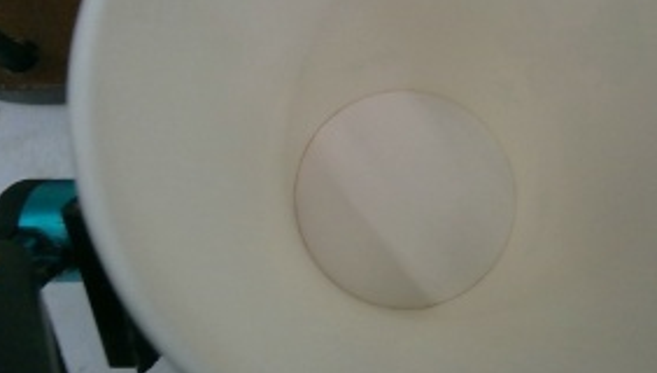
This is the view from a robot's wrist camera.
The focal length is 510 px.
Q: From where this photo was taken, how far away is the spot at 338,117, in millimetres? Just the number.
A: 128
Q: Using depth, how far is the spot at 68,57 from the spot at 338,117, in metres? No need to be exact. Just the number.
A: 0.07
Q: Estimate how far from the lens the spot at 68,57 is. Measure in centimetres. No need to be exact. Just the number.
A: 13
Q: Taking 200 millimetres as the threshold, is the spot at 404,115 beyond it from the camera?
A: No
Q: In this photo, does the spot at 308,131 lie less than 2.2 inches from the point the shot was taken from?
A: No
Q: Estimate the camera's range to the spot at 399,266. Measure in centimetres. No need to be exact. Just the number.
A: 12
